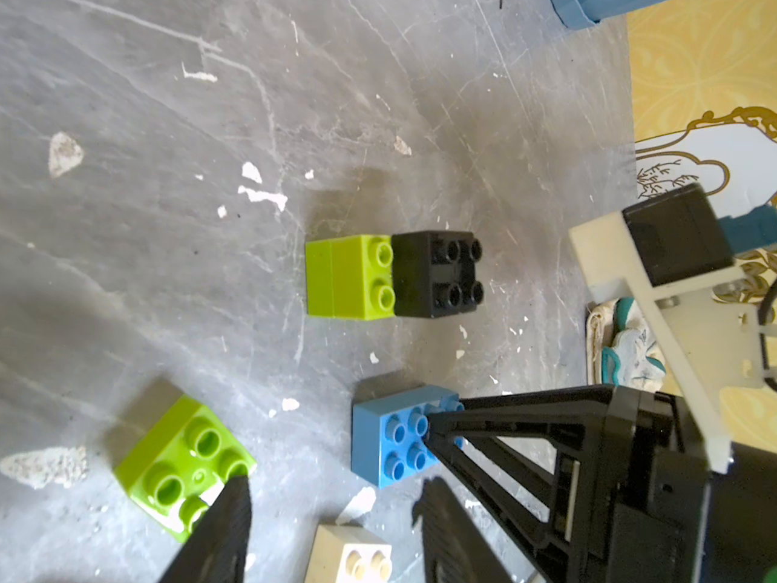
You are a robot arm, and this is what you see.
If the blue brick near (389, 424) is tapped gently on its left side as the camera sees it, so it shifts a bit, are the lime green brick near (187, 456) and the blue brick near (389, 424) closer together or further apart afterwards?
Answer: further apart
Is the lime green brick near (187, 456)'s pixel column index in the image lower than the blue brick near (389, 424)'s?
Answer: yes
